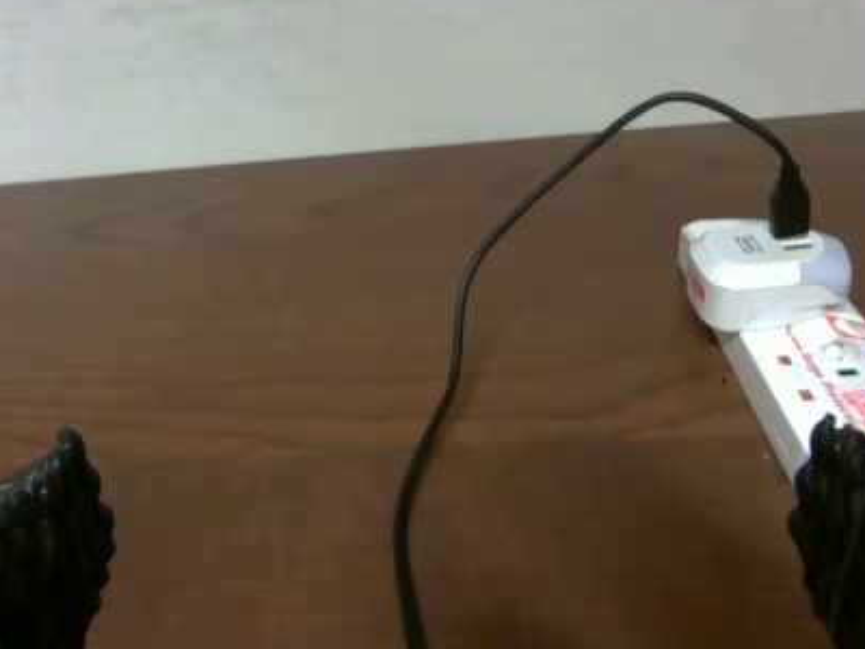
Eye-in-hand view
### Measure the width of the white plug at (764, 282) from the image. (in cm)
That'd be about 4.9 centimeters.

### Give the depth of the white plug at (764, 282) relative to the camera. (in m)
Maybe 0.317 meters.

